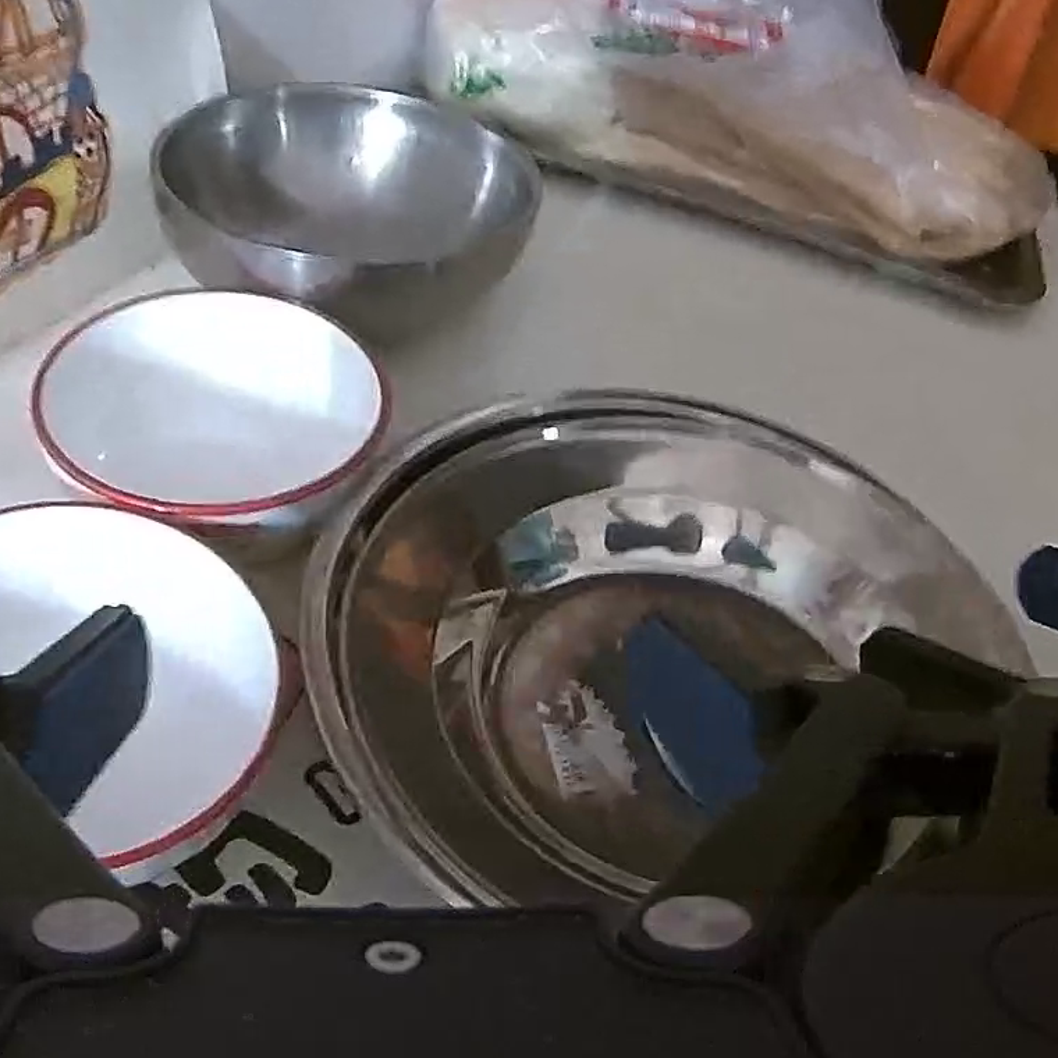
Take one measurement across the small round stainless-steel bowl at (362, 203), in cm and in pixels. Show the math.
Actual size ~ 12.7 cm
Edge pixels: (159, 139), (516, 260)
Size in pixels = sqrt((516 - 159)**2 + (260 - 139)**2) = 377 px
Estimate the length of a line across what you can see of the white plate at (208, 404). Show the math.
Actual size ~ 9.1 cm
Edge pixels: (32, 405), (387, 405)
Size in pixels = 387 - 32 = 355 px
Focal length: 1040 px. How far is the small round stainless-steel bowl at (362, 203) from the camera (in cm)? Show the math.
Depth = focal length * actual size / size in pixels = 1040 * 12.7 / 377 = 35.0 cm
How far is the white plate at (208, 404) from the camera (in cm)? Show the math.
Depth = focal length * actual size / size in pixels = 1040 * 9.1 / 355 = 26.7 cm
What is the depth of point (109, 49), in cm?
32.3
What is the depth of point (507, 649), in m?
0.233
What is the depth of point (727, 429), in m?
0.270
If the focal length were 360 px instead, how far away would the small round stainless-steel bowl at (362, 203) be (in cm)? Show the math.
Depth = focal length * actual size / size in pixels = 360 * 12.7 / 377 = 12.1 cm
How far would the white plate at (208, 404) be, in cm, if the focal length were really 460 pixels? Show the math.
Depth = focal length * actual size / size in pixels = 460 * 9.1 / 355 = 11.8 cm
